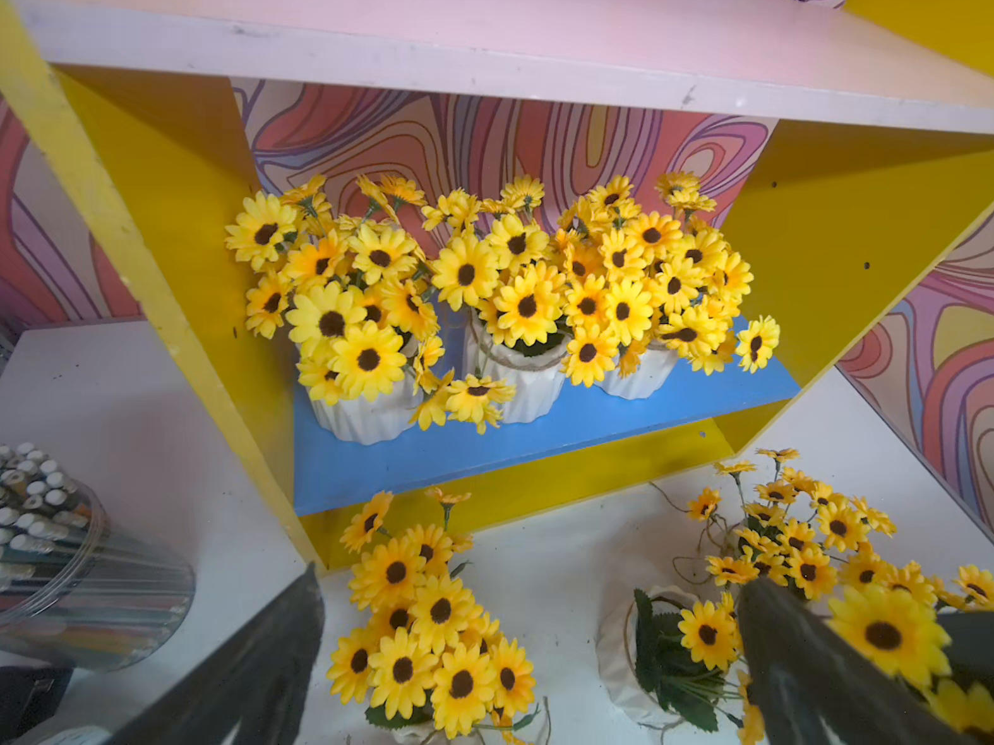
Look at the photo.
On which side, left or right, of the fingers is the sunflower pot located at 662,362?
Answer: right
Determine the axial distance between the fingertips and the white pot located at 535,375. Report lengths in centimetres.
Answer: 21.8 centimetres
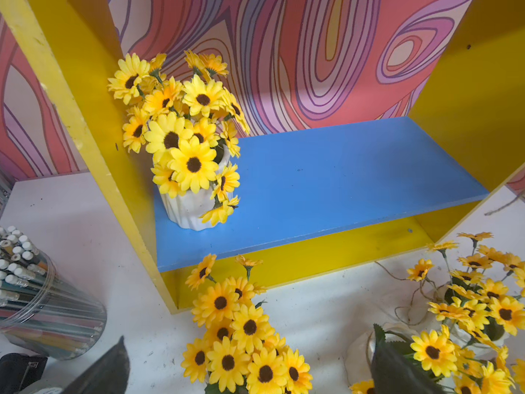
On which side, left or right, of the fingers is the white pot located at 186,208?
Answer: left
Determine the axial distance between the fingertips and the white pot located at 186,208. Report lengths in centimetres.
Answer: 19.0 centimetres
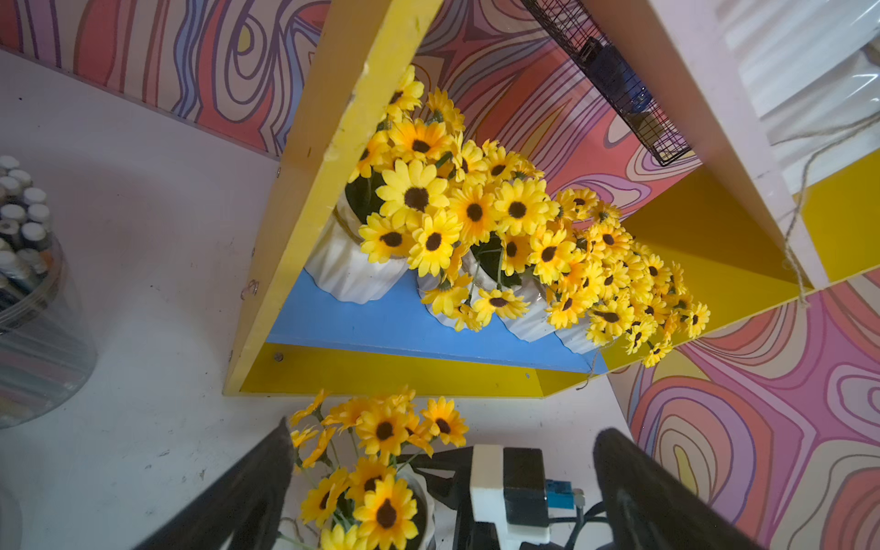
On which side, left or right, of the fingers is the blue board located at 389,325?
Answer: left
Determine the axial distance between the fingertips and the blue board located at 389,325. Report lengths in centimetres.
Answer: 17.5 centimetres
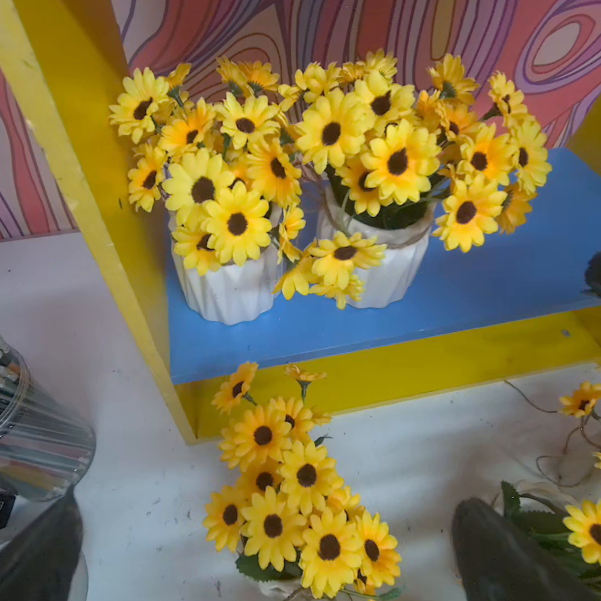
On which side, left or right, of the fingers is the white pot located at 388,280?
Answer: right
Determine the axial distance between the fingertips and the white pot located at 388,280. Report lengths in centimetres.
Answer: 21.5 centimetres
